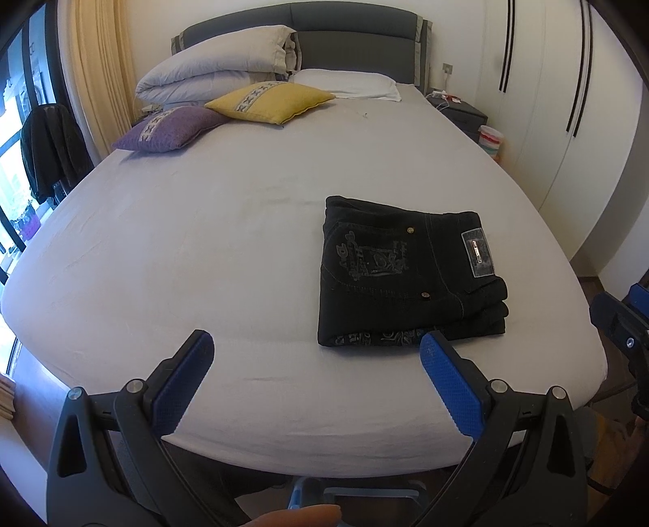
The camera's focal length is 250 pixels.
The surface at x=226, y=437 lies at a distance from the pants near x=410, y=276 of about 26.7 centimetres.
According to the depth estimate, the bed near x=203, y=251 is 35.2 centimetres from the camera.
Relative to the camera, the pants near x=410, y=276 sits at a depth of 28.8 centimetres.
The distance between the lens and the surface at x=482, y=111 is 141.3 centimetres.
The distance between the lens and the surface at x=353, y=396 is 21.2 centimetres.
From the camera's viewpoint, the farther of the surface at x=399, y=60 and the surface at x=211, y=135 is the surface at x=399, y=60.
